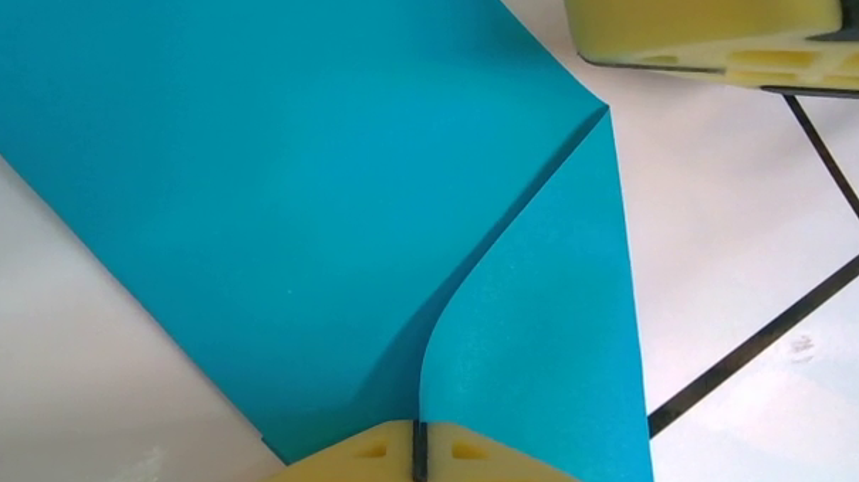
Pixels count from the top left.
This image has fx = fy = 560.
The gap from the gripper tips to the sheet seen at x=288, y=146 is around six centimetres.
